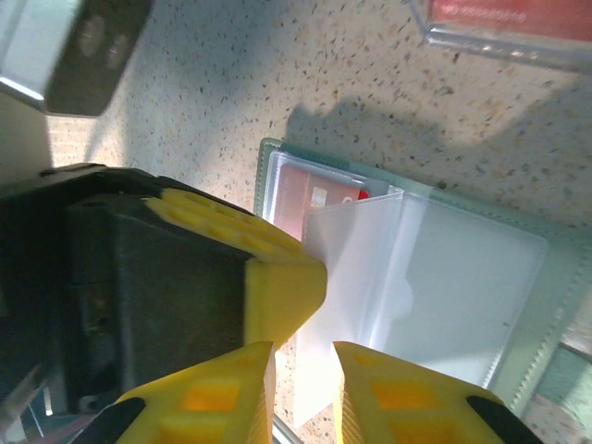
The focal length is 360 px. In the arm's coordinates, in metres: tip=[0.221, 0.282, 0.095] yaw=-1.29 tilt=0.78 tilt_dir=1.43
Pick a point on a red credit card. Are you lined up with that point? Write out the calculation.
Red credit card: at (561, 18)
Spot straight below the gripper: (430, 283)
Error right in the picture ≈ 0.038 m
Error up in the picture ≈ 0.092 m
Picture right, in the arm's axes = (cos(yaw), sin(yaw)) = (cos(-1.29), sin(-1.29)) = (0.277, -0.961)
Picture up, in the arm's axes = (-sin(yaw), cos(yaw)) = (0.961, 0.277)
Move = error right · picture right + error up · picture up = 0.038 · (0.277, -0.961) + 0.092 · (0.961, 0.277) = (0.099, -0.011) m
Target = tip + move = (0.221, 0.282) + (0.099, -0.011) = (0.320, 0.271) m
Length of the move = √(0.099² + (-0.011)²) = 0.100 m
Lined up (within 0.02 m)? 0.100 ≥ 0.02, so no
